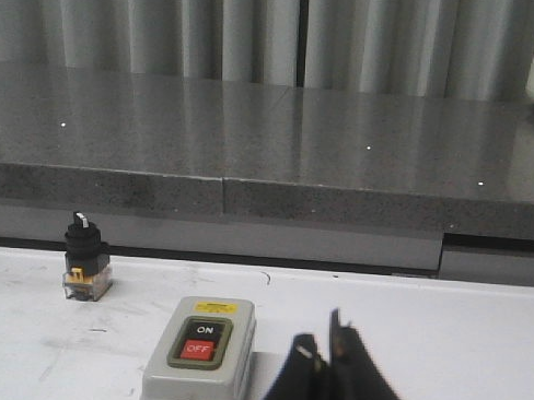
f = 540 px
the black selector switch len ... 7.3 centimeters
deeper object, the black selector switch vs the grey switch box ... the black selector switch
